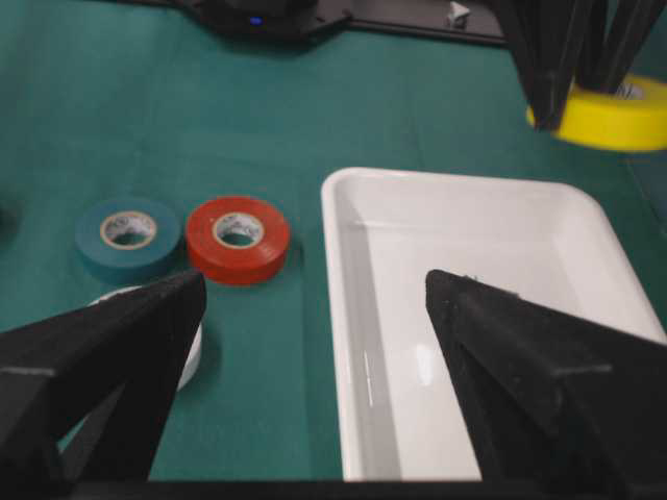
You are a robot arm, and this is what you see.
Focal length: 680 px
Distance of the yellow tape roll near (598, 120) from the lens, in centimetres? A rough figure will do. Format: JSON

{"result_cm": 28}

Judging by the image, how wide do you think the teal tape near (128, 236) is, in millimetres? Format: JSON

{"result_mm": 67}

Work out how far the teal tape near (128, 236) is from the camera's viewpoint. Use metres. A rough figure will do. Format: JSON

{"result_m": 0.47}

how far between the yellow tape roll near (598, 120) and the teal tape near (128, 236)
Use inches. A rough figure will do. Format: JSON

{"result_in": 13}

